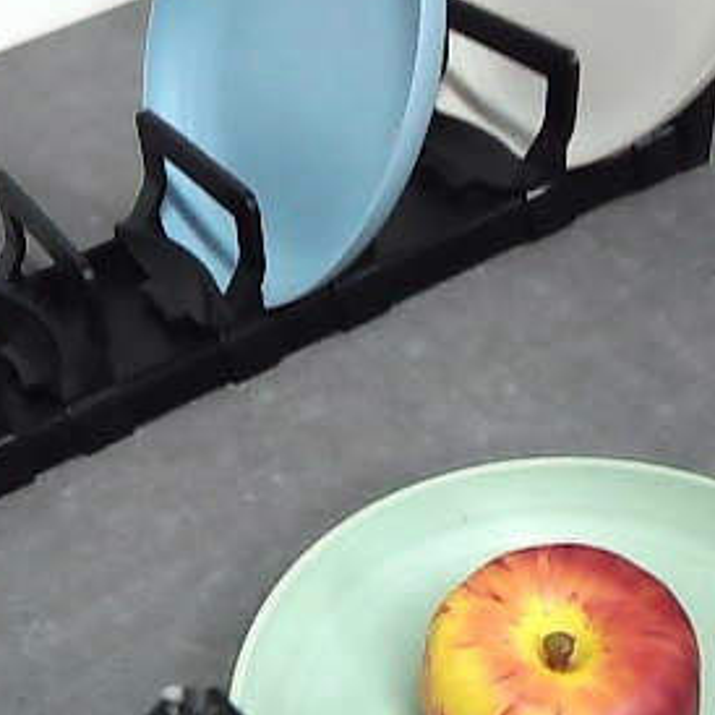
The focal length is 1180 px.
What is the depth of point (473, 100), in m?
0.585
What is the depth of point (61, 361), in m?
0.495
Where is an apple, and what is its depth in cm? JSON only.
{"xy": [559, 677], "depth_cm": 31.9}
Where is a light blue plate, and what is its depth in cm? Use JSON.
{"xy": [298, 11], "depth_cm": 50.2}
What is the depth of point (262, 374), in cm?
50.5
